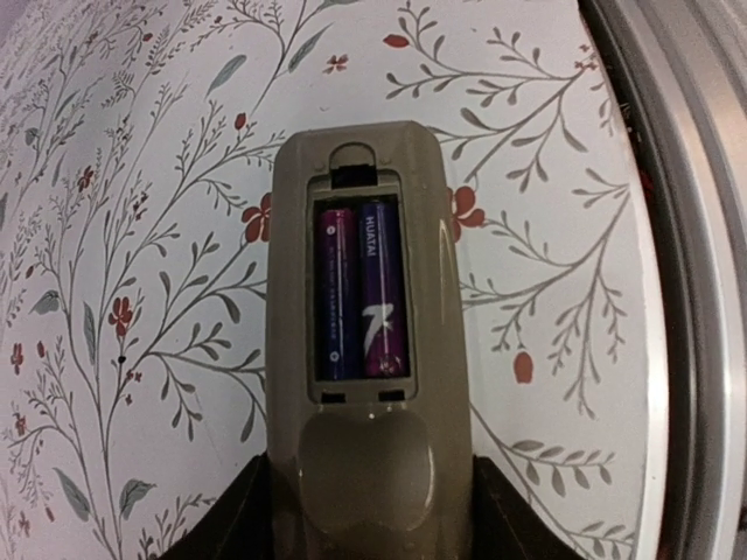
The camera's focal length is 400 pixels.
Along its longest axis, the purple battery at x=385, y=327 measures 4.2 centimetres.
